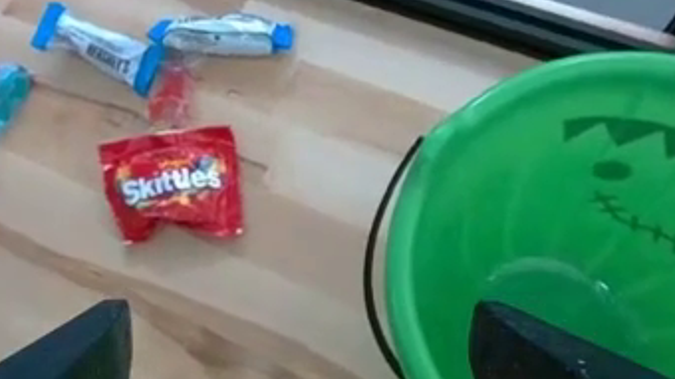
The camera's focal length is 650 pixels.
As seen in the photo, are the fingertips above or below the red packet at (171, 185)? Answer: Below
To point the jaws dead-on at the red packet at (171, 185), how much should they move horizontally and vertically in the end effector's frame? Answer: Left 6.0 centimetres, then down 5.3 centimetres
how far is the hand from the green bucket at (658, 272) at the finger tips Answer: 26.8 centimetres
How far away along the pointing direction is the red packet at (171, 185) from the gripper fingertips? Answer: 26.2 centimetres
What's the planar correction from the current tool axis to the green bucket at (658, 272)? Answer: Right 18.1 centimetres, then down 7.2 centimetres
